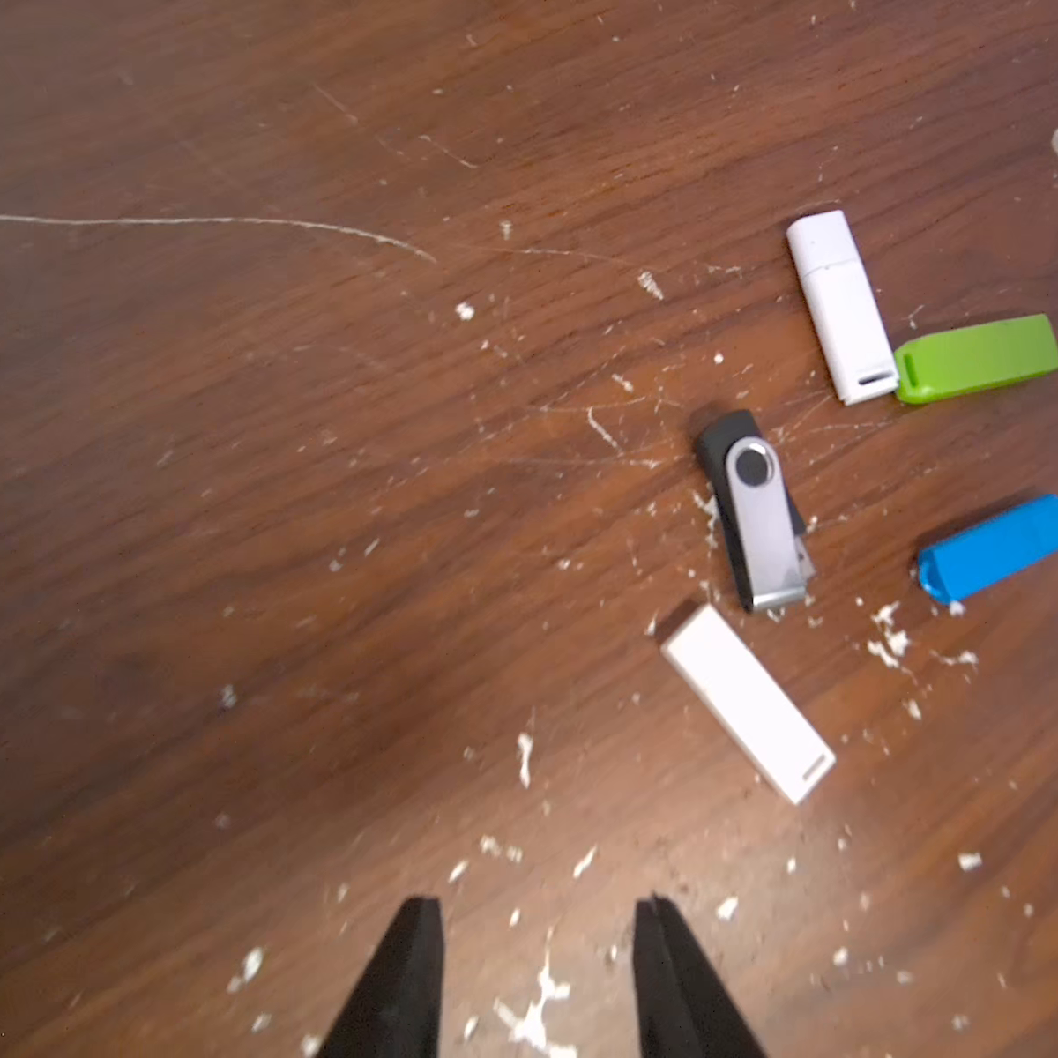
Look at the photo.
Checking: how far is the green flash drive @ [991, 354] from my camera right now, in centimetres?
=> The depth is 20.0 cm.
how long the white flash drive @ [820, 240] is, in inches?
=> Maybe 2.4 in.
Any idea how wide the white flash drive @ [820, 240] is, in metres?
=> I'd estimate 0.021 m.
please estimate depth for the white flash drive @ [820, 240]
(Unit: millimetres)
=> Somewhere near 196 mm.
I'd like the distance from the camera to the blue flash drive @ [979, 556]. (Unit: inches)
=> Around 7.5 in.
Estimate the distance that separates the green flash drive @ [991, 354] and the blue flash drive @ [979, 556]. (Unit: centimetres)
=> 6.6 cm or so.
